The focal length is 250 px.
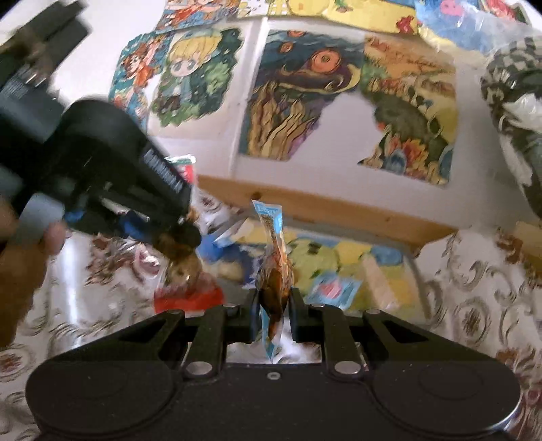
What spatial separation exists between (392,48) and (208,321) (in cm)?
71.2

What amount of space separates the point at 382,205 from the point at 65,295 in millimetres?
631

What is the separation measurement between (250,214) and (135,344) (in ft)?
1.61

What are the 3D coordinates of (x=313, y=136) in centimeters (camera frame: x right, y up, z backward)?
(9.3, 22.8, -55.9)

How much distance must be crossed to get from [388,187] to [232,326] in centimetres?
55.5

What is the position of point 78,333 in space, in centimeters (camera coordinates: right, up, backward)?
(-24.1, -12.2, -22.6)

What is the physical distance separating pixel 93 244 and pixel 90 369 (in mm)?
354

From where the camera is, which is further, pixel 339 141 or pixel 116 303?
pixel 339 141

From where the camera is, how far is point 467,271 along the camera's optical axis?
316 millimetres

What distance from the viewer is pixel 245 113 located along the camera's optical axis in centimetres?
57.9

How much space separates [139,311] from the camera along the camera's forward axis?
0.24 meters

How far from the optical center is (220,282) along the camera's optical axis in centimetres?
31.5

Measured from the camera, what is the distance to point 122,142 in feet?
0.26

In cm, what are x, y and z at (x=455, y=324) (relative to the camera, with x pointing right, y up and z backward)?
(25.1, -12.4, -26.7)

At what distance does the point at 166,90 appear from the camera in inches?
24.11

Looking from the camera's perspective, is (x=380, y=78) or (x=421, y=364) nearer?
(x=421, y=364)

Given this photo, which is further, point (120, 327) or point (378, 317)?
point (120, 327)

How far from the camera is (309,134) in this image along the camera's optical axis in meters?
0.56

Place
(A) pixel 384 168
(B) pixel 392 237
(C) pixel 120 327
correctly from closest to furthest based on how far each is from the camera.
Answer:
1. (C) pixel 120 327
2. (B) pixel 392 237
3. (A) pixel 384 168

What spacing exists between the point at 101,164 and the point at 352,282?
32.3 centimetres

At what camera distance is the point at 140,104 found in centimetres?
64.1

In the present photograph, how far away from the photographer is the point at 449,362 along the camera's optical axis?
49 mm

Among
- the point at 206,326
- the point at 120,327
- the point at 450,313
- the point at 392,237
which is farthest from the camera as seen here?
the point at 392,237
